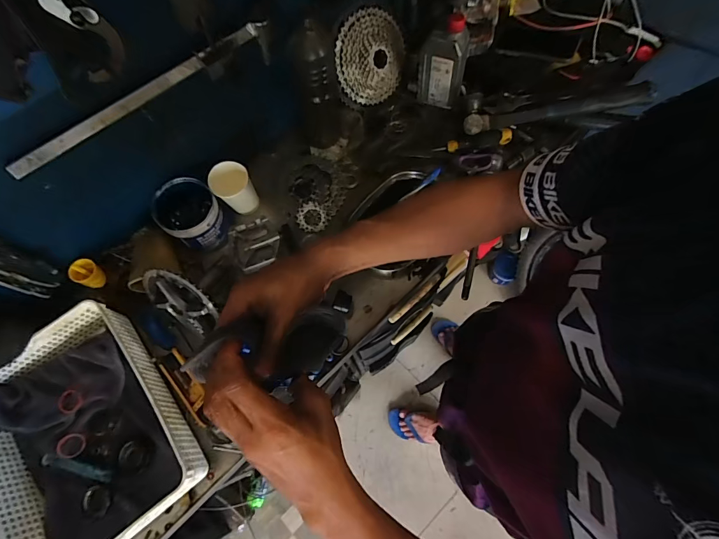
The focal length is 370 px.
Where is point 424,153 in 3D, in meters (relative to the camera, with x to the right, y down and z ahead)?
(0.129, -0.232, 0.739)

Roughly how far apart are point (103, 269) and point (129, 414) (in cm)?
25.2

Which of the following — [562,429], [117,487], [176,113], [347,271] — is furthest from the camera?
[176,113]

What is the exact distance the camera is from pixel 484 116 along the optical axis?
0.699 meters

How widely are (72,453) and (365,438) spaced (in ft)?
3.176

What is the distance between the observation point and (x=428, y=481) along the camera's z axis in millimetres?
1293

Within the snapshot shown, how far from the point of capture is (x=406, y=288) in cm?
65.2

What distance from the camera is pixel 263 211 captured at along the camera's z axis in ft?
2.354

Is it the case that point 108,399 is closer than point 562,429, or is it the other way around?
point 562,429

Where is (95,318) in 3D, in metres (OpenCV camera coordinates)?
(-0.434, 0.080, 0.608)

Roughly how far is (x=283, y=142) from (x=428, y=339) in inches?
37.65

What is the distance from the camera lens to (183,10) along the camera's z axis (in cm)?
47.7

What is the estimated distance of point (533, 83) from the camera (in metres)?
0.752

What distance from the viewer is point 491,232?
0.430 metres

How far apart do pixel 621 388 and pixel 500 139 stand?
553 millimetres

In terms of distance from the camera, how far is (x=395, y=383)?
55.20 inches

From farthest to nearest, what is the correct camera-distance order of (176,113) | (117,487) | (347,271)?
(176,113) → (117,487) → (347,271)

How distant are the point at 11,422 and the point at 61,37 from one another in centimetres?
54.1

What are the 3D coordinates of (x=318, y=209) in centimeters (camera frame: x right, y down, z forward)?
(-7.7, -11.2, 69.7)

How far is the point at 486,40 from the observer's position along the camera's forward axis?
75.8cm

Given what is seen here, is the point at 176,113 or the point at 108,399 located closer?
the point at 108,399

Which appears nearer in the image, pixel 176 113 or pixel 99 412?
pixel 99 412

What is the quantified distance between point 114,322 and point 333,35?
0.628 metres
